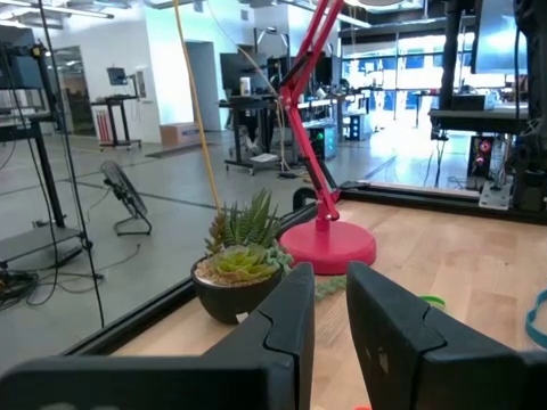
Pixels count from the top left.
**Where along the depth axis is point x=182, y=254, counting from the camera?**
Roughly 89.7 in.

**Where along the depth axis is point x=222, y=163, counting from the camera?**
Roughly 174.7 in.

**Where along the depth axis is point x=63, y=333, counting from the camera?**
Roughly 63.7 in.

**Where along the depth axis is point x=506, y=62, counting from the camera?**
Roughly 44.2 in.

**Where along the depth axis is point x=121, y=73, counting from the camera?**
Roughly 198.5 in.

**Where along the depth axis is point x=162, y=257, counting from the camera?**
Roughly 88.2 in.

